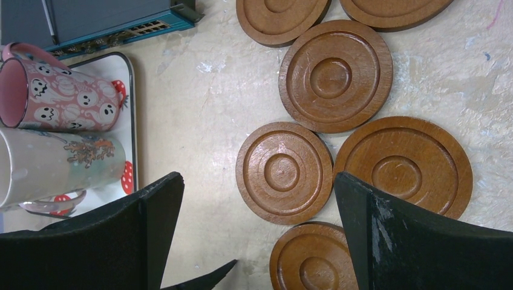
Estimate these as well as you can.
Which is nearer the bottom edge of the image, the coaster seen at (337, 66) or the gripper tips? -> The gripper tips
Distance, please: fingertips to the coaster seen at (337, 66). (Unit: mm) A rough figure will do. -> Approx. 162 mm
